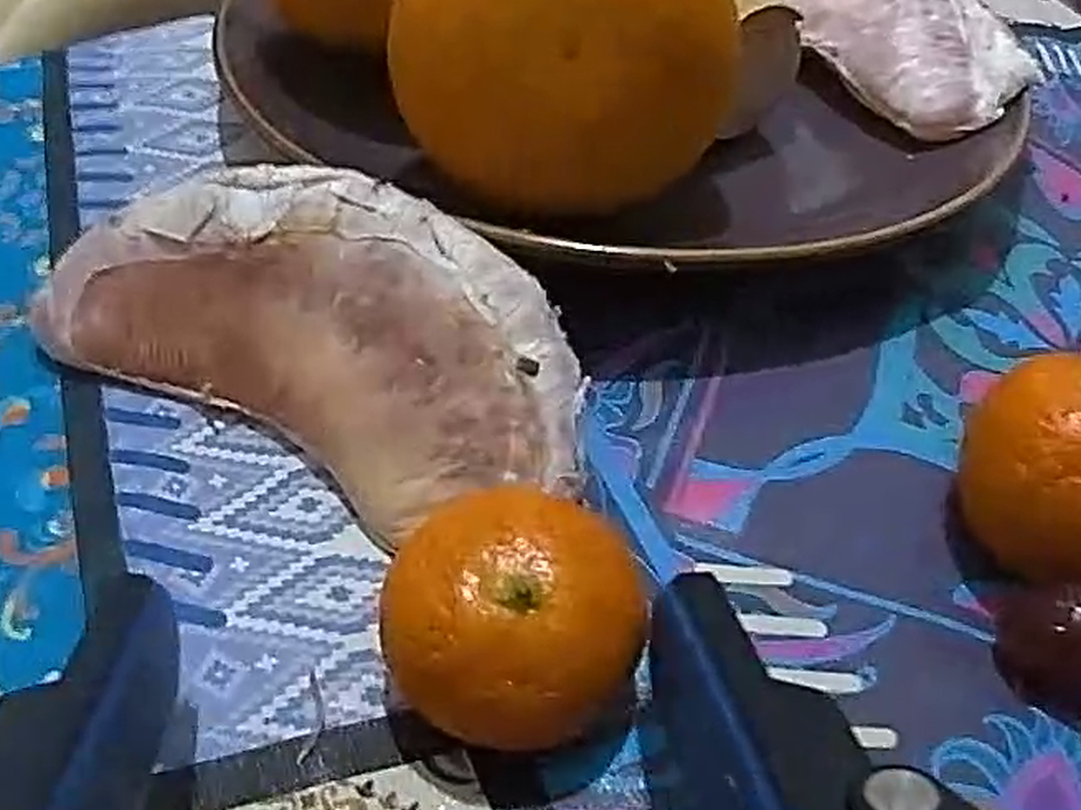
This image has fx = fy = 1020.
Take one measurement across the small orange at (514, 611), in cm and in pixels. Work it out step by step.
True size: about 3.3 cm
Endpoints: (471, 747), (552, 493)
Size in pixels = sqrt((552 - 471)^2 + (747 - 493)^2) = 267 px
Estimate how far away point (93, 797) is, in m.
0.081
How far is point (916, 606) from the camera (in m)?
0.137
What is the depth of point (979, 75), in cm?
19.9
